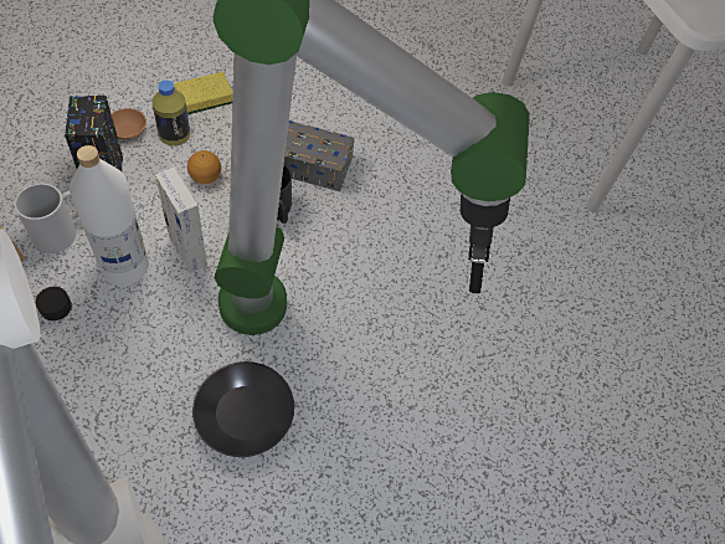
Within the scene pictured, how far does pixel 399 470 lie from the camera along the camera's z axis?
120.1 cm

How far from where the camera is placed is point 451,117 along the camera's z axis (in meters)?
0.860

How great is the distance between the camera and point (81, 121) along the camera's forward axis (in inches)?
51.48

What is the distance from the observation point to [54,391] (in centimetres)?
68.9

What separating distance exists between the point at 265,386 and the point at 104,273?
0.360m

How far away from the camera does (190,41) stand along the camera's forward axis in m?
1.687

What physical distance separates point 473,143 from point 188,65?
0.976 metres

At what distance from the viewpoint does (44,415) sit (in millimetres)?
674

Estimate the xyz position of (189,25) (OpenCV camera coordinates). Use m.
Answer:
(-0.406, -0.578, 1.716)

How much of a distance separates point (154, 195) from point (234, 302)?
31.6cm

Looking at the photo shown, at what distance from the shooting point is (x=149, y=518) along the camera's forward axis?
43.03 inches

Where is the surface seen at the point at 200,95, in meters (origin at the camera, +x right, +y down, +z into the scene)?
(-0.346, -0.378, 1.561)

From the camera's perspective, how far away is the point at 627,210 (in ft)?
5.053

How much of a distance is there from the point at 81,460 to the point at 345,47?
1.696 ft

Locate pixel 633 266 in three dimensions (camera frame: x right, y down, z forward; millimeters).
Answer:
(538, -11, 1465)

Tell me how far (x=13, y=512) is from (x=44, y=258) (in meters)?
0.898

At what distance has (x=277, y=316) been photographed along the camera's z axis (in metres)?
1.293
